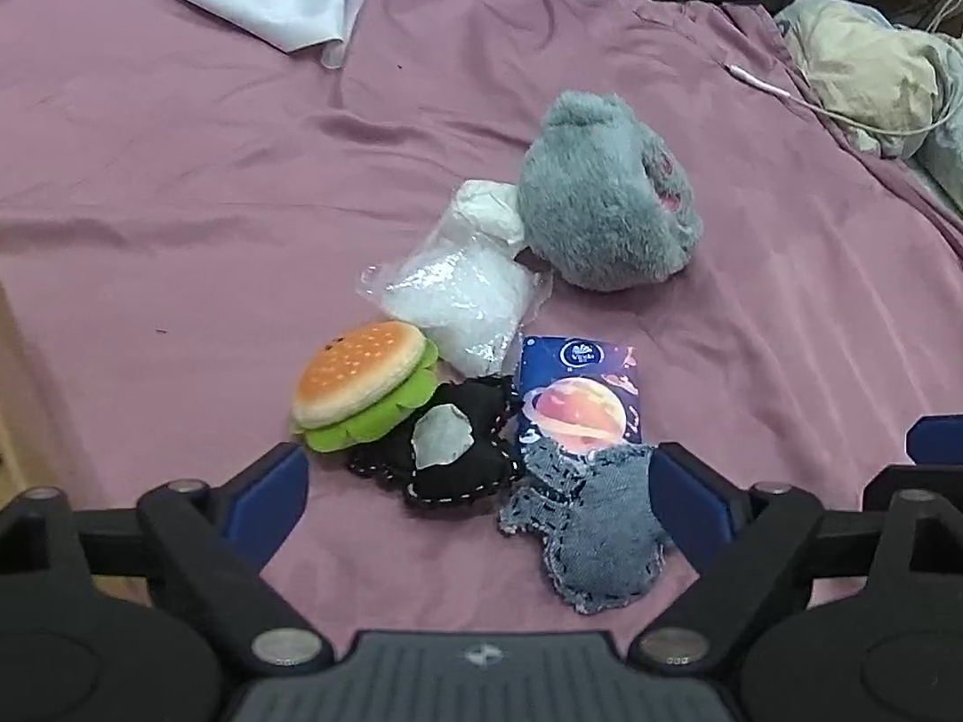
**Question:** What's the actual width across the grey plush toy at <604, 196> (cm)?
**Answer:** 9.2

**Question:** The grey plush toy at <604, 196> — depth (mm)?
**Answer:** 284

